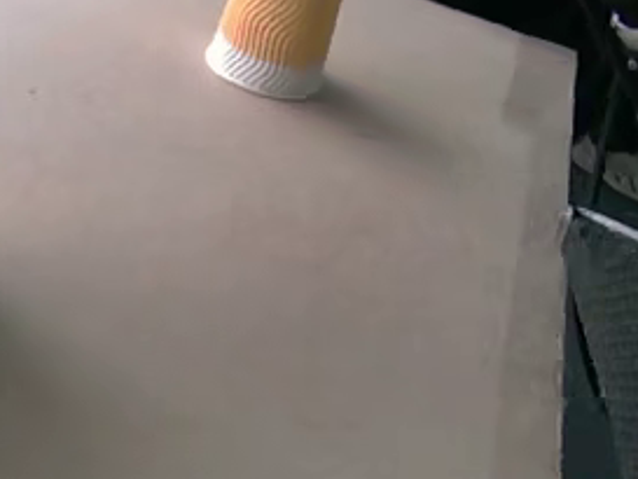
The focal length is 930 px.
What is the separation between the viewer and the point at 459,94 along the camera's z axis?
584mm

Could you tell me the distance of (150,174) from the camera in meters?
0.388

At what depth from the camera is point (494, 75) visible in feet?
2.084

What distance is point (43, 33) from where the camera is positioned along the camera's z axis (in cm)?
46.9

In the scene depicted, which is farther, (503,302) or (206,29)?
(206,29)

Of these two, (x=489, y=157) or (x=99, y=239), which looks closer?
(x=99, y=239)

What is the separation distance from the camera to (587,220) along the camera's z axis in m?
0.105

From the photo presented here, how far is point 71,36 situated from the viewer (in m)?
0.478

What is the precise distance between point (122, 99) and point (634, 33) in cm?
22.3

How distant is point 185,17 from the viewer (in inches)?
21.62

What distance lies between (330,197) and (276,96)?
0.092m

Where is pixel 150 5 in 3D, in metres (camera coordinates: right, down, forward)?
(-0.101, -0.141, 0.546)

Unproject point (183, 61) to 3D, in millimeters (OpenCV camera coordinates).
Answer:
(-73, -96, 494)

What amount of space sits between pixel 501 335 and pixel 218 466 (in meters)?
0.146

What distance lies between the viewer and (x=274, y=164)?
0.432 meters

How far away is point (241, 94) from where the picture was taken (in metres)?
0.483

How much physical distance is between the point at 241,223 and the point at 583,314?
0.282 m

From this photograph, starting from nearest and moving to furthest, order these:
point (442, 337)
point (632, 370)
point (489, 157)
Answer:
point (632, 370) < point (442, 337) < point (489, 157)

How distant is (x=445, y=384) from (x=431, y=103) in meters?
0.255

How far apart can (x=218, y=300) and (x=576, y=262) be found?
234 millimetres

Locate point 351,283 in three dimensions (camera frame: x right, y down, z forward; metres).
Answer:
(0.012, 0.017, 0.369)

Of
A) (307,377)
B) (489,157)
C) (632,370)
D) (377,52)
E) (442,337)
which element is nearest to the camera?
(632,370)

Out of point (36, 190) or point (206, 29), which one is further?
point (206, 29)
